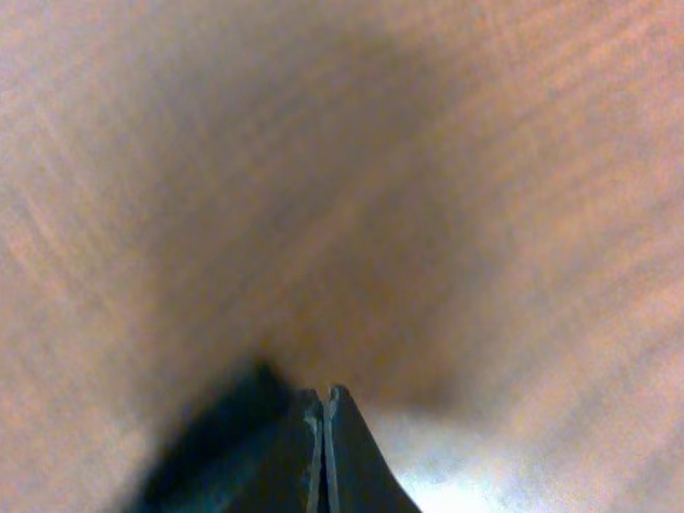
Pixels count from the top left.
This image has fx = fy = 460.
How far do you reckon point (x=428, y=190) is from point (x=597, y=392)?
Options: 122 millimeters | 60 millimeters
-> 60 millimeters
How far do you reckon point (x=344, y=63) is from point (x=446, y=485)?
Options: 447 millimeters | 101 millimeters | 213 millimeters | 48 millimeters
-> 101 millimeters
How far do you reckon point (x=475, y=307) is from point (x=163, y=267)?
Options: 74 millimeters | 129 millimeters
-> 74 millimeters
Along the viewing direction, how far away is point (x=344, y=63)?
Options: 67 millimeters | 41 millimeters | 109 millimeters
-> 109 millimeters
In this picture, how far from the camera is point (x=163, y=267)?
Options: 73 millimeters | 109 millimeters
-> 109 millimeters
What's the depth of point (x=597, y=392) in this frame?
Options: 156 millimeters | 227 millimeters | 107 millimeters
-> 107 millimeters
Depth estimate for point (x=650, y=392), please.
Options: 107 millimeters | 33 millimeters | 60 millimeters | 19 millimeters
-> 107 millimeters
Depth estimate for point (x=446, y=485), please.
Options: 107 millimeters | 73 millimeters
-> 107 millimeters
